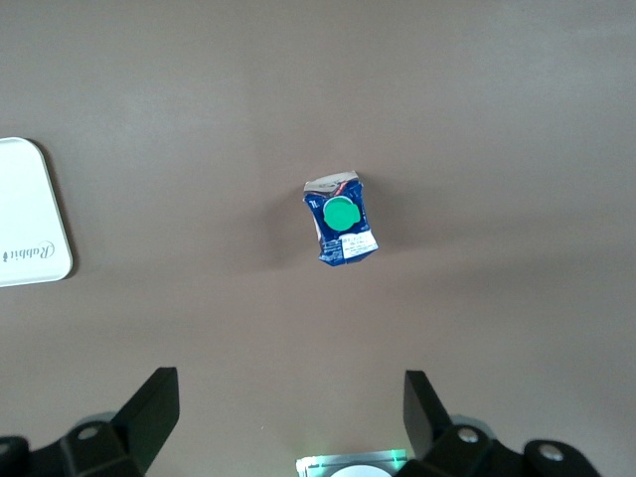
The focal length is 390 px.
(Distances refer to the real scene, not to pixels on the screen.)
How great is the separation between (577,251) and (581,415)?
0.29 metres

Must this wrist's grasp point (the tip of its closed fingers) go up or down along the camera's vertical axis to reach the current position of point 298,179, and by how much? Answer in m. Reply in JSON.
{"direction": "up", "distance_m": 0.149}

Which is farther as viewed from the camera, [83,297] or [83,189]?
[83,297]

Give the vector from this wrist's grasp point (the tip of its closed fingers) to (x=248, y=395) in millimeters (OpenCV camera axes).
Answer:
(-111, 205, 492)

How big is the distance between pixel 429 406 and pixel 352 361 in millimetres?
537

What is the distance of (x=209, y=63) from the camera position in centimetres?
53.0

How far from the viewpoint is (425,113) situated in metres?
0.54

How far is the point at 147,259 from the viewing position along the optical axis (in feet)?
1.97

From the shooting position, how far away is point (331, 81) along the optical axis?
0.53 meters

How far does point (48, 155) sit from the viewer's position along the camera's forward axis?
566 millimetres

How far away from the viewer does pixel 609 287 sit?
1.947 ft

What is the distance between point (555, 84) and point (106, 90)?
628 mm

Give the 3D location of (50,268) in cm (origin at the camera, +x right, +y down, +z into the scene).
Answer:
(-42.8, 4.6, 60.4)

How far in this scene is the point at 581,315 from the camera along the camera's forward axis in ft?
1.99

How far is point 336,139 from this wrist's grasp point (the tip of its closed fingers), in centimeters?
43.9

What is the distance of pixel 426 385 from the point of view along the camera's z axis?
0.13 metres

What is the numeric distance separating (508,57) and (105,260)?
0.66 metres

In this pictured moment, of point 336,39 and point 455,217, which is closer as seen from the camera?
point 336,39

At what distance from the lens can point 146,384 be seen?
13.5cm

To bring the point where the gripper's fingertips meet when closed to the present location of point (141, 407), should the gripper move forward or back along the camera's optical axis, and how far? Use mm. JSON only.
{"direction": "back", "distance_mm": 44}

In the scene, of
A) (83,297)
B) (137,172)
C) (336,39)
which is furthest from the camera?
(83,297)

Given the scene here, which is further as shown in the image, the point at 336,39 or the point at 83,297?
the point at 83,297

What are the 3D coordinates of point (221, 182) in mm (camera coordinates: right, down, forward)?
(-147, -85, 570)

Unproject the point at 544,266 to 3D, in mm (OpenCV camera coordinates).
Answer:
(344, 41, 588)

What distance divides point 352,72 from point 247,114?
6.19 inches

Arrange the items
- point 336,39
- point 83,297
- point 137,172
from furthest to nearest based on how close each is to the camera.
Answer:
point 83,297 > point 137,172 > point 336,39

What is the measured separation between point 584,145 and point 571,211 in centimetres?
9.5
